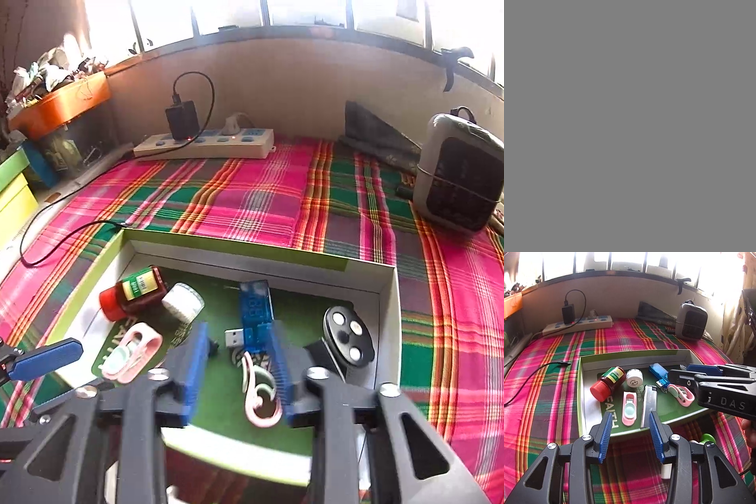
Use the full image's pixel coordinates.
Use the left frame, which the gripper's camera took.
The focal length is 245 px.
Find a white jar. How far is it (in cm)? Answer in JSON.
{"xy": [183, 301], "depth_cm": 16.7}
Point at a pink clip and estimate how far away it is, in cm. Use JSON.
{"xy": [131, 353], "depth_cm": 15.2}
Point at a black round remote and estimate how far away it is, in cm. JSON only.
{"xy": [347, 339], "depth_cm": 13.7}
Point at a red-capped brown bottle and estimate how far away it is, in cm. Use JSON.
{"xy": [136, 292], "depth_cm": 17.4}
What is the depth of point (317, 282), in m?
0.18
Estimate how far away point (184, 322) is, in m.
0.18
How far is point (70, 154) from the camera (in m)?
0.41
